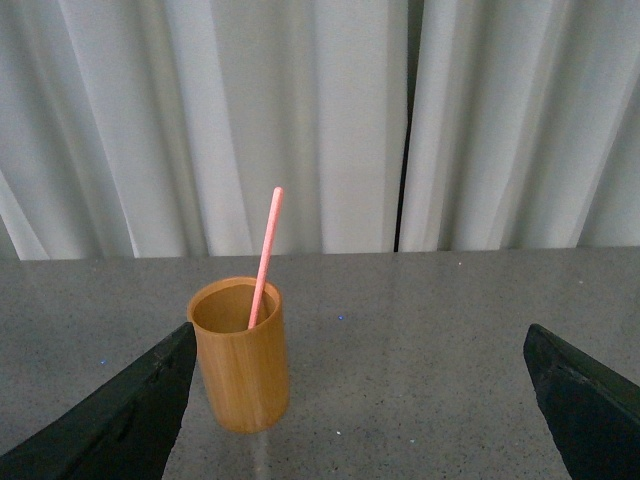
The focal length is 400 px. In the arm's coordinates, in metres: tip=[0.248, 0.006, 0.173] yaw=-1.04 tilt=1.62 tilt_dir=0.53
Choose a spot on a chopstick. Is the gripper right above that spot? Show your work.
Chopstick: at (264, 254)
Where the gripper would land: below the picture
Error right in the picture ≈ -0.062 m
Error up in the picture ≈ 0.237 m
Picture right, in the arm's axes = (cos(yaw), sin(yaw)) = (cos(-1.04), sin(-1.04)) = (0.506, -0.862)
Picture up, in the arm's axes = (-sin(yaw), cos(yaw)) = (0.862, 0.506)
Move = error right · picture right + error up · picture up = -0.062 · (0.506, -0.862) + 0.237 · (0.862, 0.506) = (0.173, 0.173) m
Target = tip + move = (0.248, 0.006) + (0.173, 0.173) = (0.421, 0.179) m
Length of the move = √(0.173² + 0.173²) = 0.245 m
Lined up (within 0.02 m)? 0.245 ≥ 0.02, so no
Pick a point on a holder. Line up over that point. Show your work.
Holder: at (240, 360)
Where the gripper would land: below the picture
Error right in the picture ≈ -0.078 m
Error up in the picture ≈ 0.164 m
Picture right, in the arm's axes = (cos(yaw), sin(yaw)) = (cos(-1.04), sin(-1.04)) = (0.506, -0.862)
Picture up, in the arm's axes = (-sin(yaw), cos(yaw)) = (0.862, 0.506)
Move = error right · picture right + error up · picture up = -0.078 · (0.506, -0.862) + 0.164 · (0.862, 0.506) = (0.102, 0.150) m
Target = tip + move = (0.248, 0.006) + (0.102, 0.150) = (0.350, 0.156) m
Length of the move = √(0.102² + 0.150²) = 0.181 m
Lined up to begin with (within 0.02 m)? 0.181 ≥ 0.02, so no
